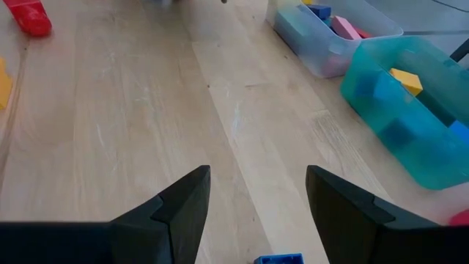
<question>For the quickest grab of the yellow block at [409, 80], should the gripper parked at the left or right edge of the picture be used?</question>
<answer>Right</answer>
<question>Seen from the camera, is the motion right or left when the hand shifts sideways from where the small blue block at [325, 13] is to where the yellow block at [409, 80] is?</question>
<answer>Right</answer>
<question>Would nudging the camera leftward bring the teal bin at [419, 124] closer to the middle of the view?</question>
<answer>No</answer>
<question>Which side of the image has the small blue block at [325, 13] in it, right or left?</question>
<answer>Right</answer>
